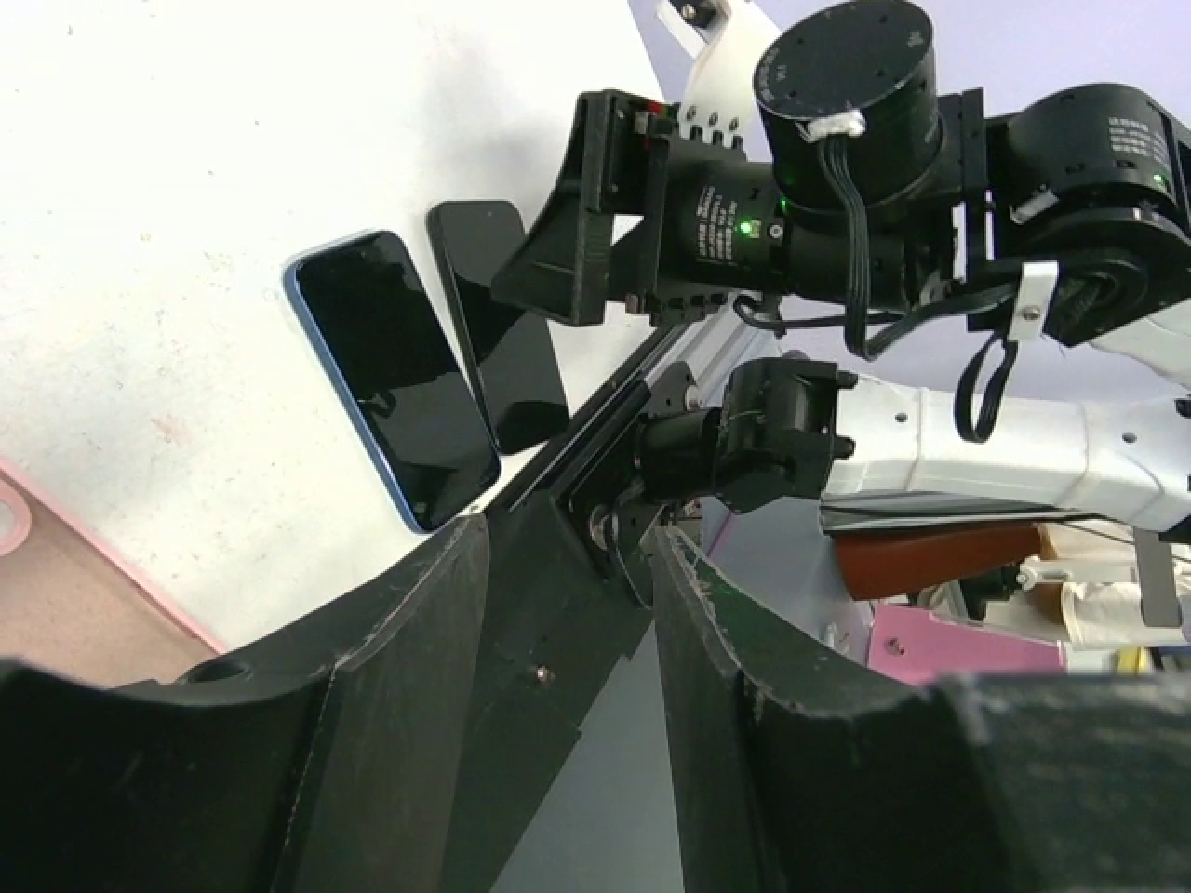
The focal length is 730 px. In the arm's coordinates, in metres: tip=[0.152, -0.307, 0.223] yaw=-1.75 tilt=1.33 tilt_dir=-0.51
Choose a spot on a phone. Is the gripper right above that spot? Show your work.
Phone: pixel (510, 361)
Where the gripper would land: (146, 587)
Error right in the picture ≈ 0.175 m
Error up in the picture ≈ 0.146 m
Picture right, in the arm's axes = (cos(yaw), sin(yaw)) = (cos(-1.75), sin(-1.75)) = (-0.178, -0.984)
Picture up, in the arm's axes = (-sin(yaw), cos(yaw)) = (0.984, -0.178)
Move = error right × picture right + error up × picture up = 0.175 × (-0.178, -0.984) + 0.146 × (0.984, -0.178) = (0.113, -0.198) m
Target = tip + move = (0.152, -0.307) + (0.113, -0.198) = (0.265, -0.505) m
Length of the move = √(0.113² + (-0.198)²) = 0.228 m
Lined up (within 0.02 m)? 0.228 ≥ 0.02, so no
